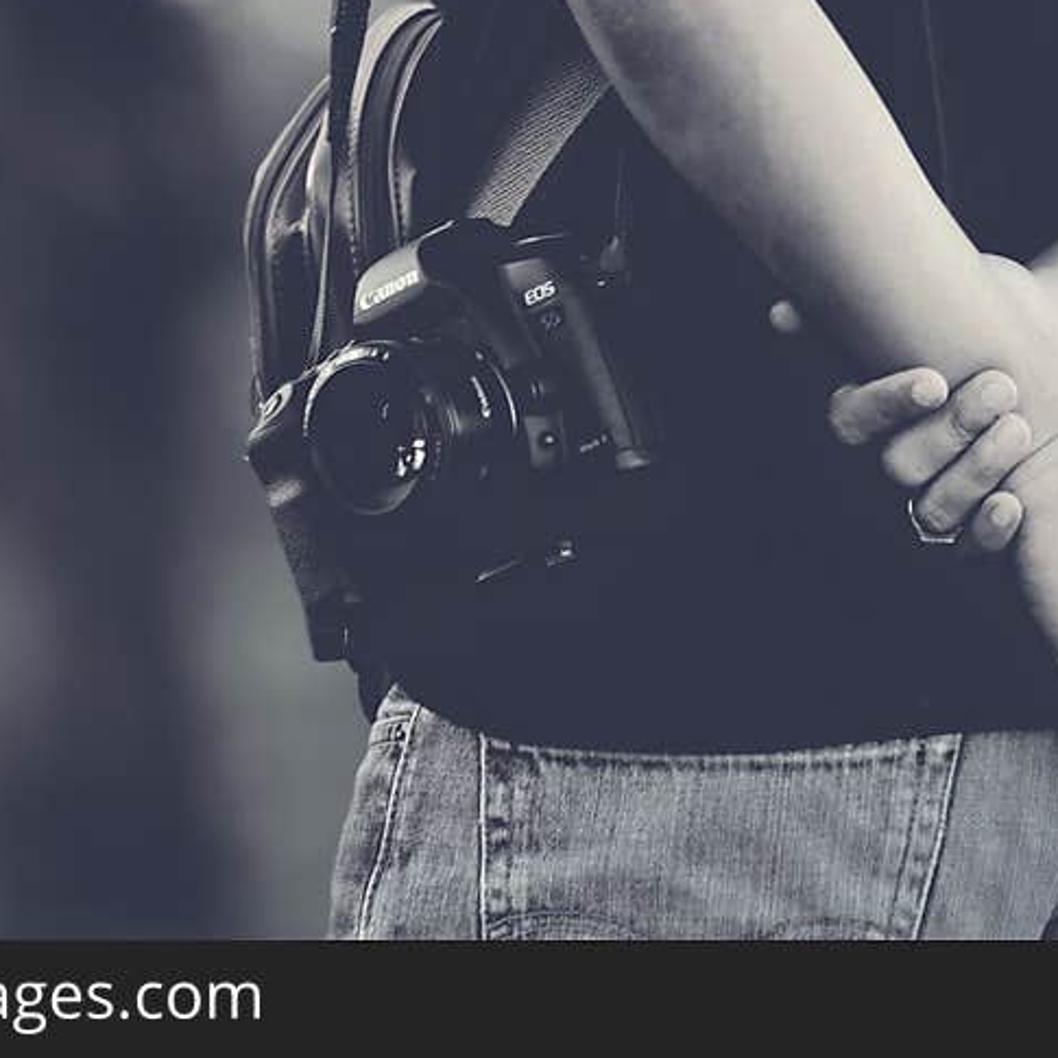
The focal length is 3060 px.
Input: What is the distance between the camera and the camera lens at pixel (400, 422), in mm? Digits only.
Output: 1123
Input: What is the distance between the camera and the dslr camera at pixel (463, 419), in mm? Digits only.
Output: 1113
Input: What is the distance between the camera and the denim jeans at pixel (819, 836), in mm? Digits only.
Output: 1076
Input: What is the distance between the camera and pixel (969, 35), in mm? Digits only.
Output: 1105
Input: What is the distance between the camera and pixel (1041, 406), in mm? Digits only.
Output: 1057
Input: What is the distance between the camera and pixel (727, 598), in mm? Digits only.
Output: 1086
